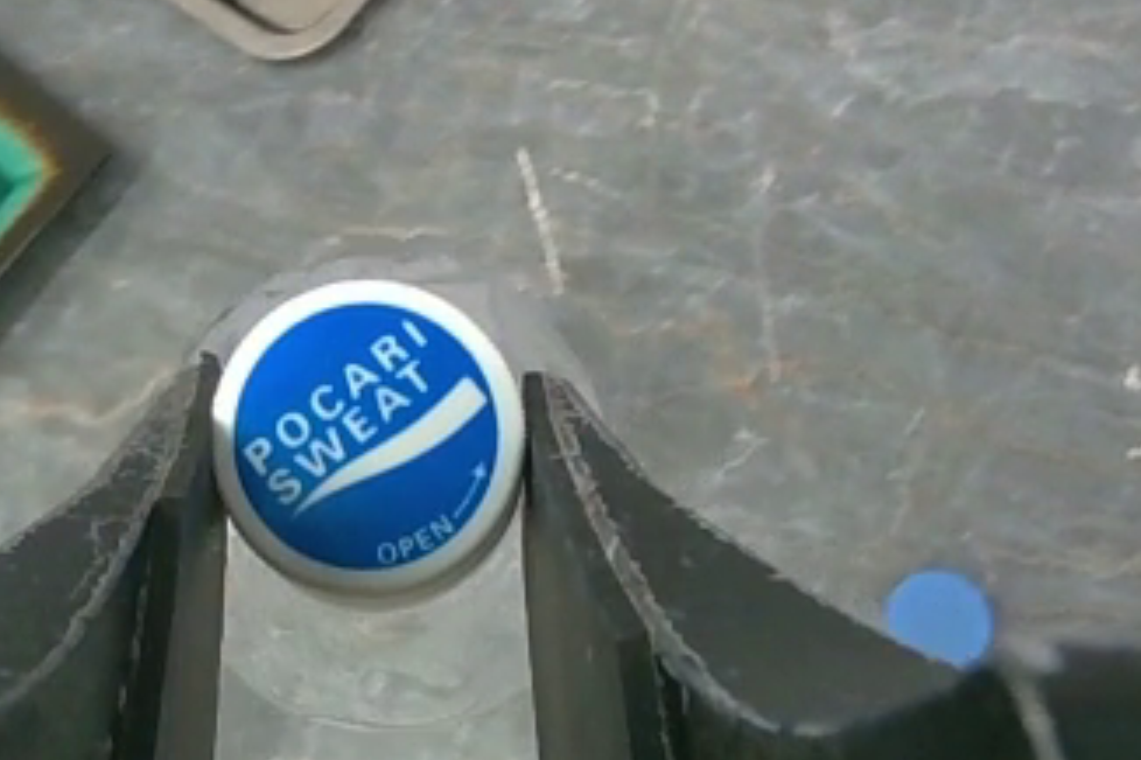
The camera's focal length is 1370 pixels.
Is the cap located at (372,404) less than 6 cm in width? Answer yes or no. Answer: Yes
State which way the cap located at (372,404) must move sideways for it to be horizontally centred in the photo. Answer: Right
